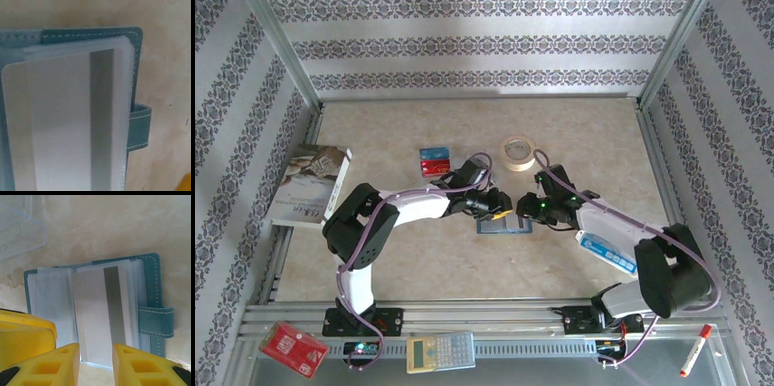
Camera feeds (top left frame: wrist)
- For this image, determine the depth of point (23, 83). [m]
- approx. 0.104m
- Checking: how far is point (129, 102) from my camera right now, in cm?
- approx. 14.5cm
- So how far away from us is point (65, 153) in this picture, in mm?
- approx. 124mm
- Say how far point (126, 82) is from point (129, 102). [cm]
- approx. 1.1cm
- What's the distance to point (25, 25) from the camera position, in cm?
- approx. 11.5cm
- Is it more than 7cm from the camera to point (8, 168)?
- yes
